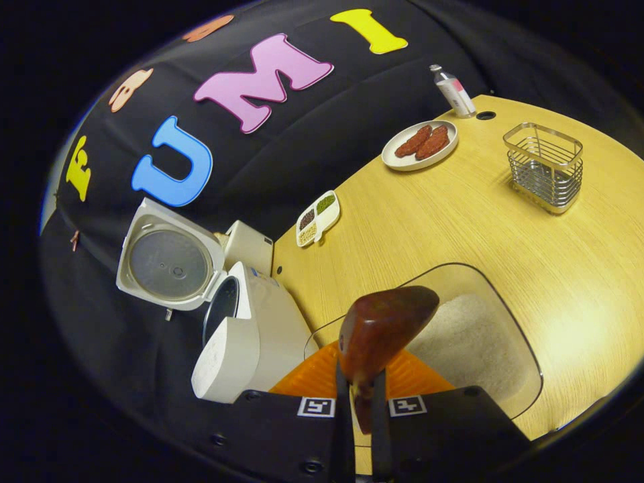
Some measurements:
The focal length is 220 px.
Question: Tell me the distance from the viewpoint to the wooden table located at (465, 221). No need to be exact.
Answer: The wooden table located at (465, 221) sits about 10 in away.

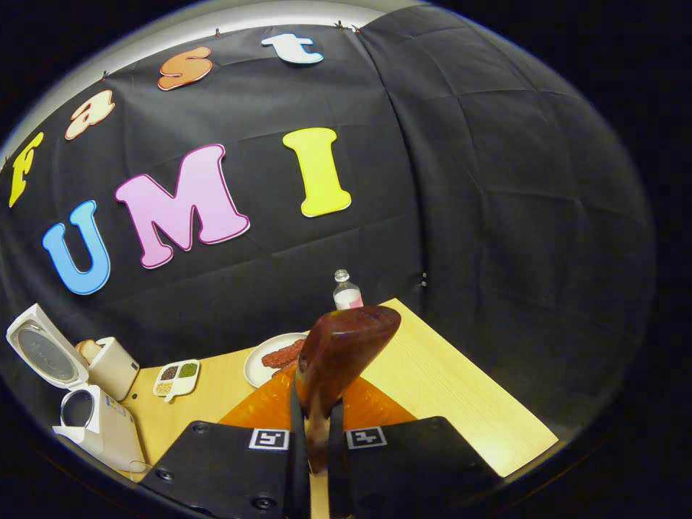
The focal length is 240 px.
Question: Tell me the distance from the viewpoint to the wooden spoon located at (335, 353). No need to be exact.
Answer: The wooden spoon located at (335, 353) sits about 3 in away.

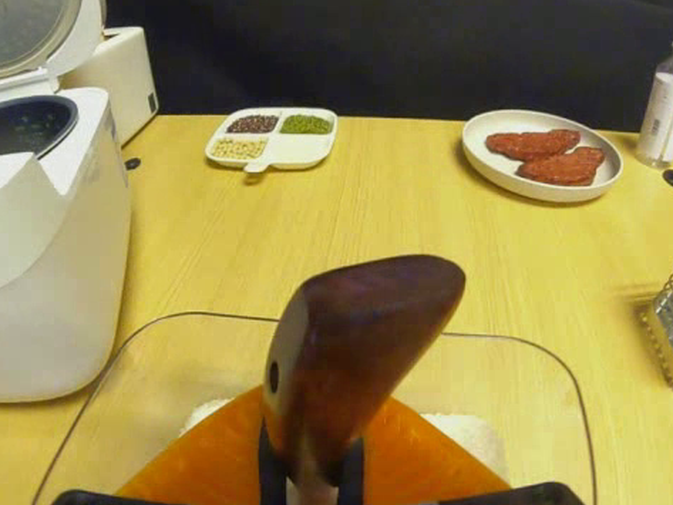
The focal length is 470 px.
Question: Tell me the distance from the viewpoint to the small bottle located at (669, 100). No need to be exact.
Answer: The small bottle located at (669, 100) sits about 17 in away.

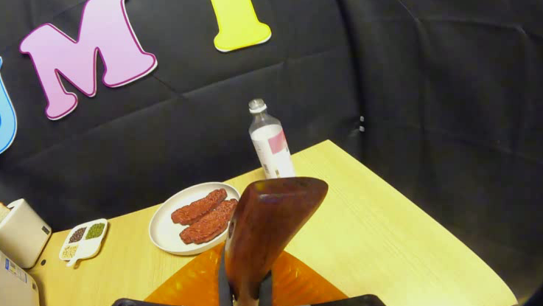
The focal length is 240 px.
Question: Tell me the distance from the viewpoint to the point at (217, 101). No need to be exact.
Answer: The point at (217, 101) sits about 24 in away.

